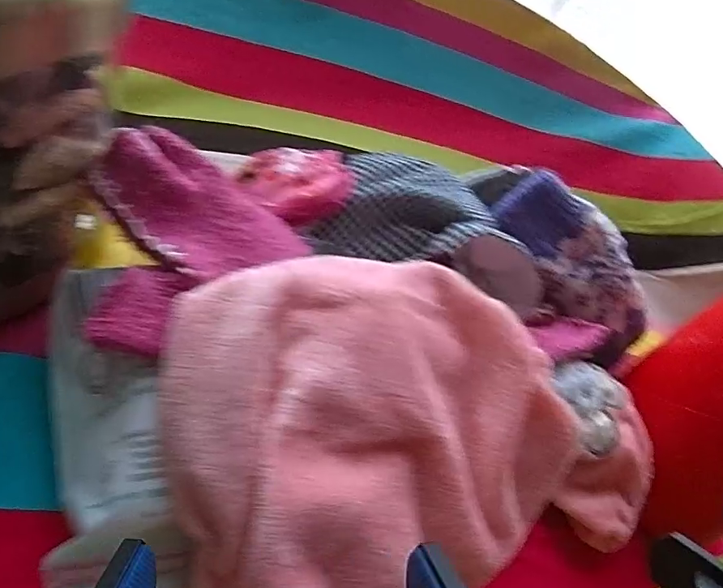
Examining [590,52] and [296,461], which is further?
[590,52]

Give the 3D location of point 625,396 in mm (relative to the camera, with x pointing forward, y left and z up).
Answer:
(240, -144, -46)

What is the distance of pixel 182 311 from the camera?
0.447 ft

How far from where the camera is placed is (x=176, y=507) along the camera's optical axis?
0.390ft

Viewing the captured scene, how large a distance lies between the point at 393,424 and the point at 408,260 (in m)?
0.13

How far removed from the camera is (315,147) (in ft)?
1.20

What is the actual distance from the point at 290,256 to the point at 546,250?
0.552 ft

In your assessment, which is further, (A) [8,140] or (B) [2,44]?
(A) [8,140]

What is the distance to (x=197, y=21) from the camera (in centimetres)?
37.5

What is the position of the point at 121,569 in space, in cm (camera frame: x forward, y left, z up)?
(8.2, 4.9, -5.5)

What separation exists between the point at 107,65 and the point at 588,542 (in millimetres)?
301

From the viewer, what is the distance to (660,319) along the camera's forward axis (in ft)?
1.43

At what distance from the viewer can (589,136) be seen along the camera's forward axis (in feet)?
1.70

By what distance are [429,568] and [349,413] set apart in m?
0.05

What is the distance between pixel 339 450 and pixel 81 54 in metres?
0.15

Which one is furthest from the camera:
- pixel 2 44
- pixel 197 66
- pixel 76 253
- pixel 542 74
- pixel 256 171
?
pixel 542 74

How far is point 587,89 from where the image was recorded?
0.53 metres

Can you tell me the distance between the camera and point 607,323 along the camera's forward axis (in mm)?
286

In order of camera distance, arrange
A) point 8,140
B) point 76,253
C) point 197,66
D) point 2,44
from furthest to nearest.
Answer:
point 197,66, point 76,253, point 8,140, point 2,44

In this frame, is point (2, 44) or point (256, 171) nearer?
point (2, 44)

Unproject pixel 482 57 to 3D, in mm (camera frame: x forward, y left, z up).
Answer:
(485, -135, 257)

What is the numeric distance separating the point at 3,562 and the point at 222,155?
0.862ft

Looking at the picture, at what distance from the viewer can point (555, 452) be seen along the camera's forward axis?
16.2 centimetres
